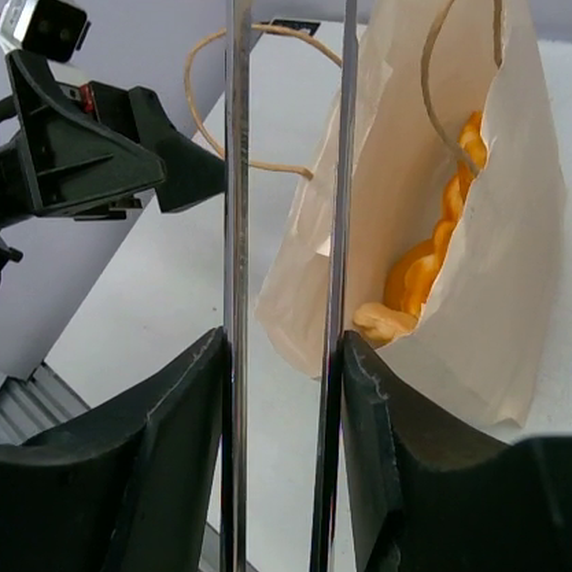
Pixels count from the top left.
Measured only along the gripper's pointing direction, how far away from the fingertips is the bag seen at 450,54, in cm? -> About 31.5 cm.
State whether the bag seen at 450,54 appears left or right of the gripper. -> Right.
